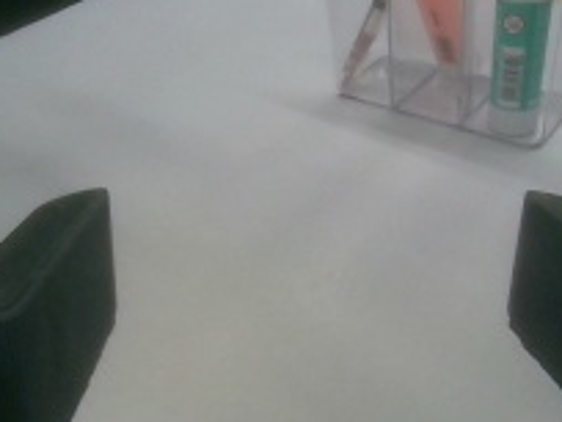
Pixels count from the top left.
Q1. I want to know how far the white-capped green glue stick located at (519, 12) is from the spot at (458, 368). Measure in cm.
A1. 15.8 centimetres

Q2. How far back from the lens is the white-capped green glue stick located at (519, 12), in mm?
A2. 267 millimetres

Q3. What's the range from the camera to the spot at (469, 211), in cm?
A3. 28.0 centimetres

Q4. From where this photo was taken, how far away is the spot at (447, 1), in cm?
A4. 28.5 centimetres

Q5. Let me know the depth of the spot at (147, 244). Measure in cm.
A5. 29.1 centimetres

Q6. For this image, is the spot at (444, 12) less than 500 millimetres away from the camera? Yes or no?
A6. yes

